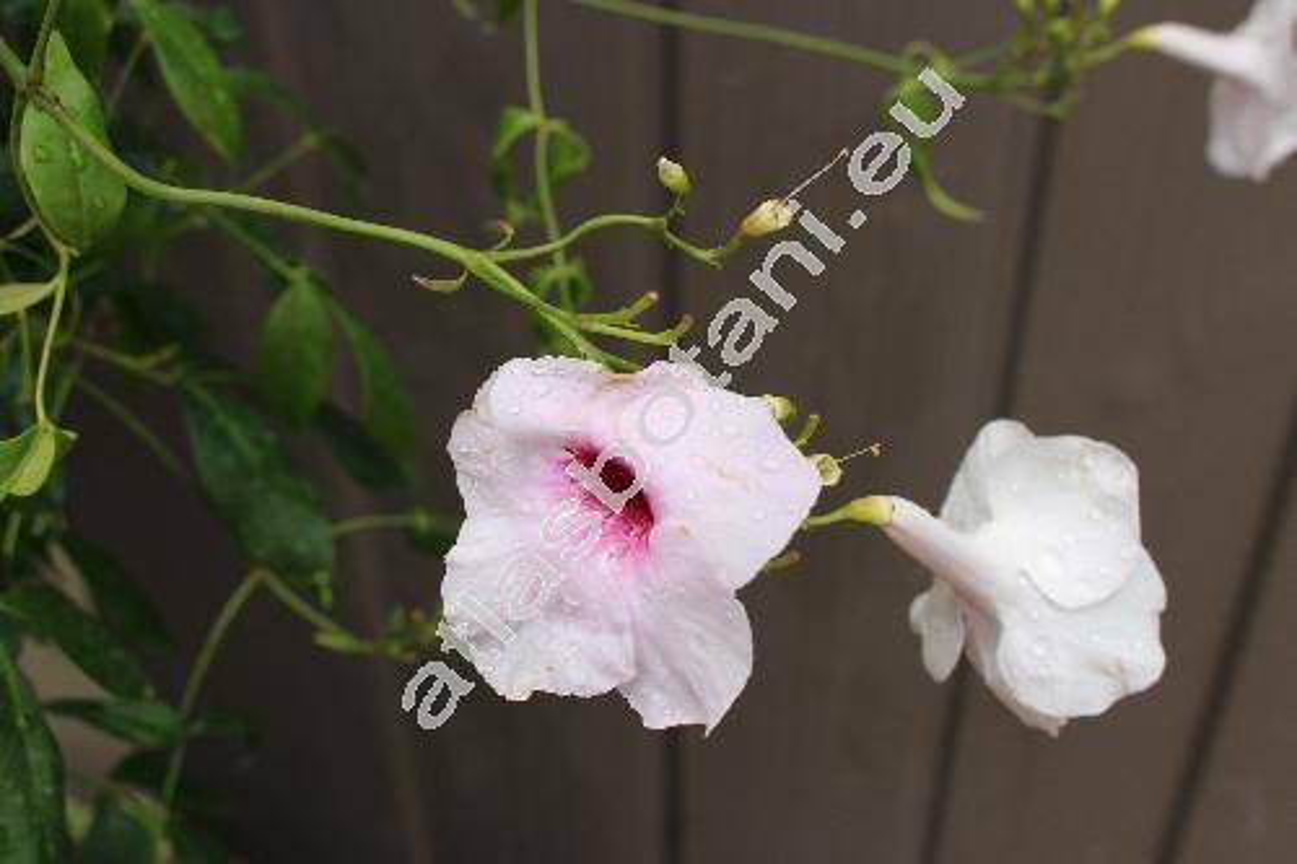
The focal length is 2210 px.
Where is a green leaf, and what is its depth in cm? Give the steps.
Location: (66, 162)
Edge pixels: (50, 37), (81, 247)
Size in the image = sqrt((81 - 50)^2 + (247 - 37)^2) = 212 px
Actual size: about 3.0 cm
Depth = focal length * actual size / size in the image = 2210 * 3.0 / 212 = 31.3 cm
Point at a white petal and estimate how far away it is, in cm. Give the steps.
Location: (688, 644)
Edge pixels: (686, 540), (686, 722)
Size in the image = 722 - 540 = 182 px
Actual size: about 2.4 cm
Depth = focal length * actual size / size in the image = 2210 * 2.4 / 182 = 29.1 cm
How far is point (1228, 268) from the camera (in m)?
0.45
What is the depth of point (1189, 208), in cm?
45.0
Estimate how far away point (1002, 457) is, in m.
0.33
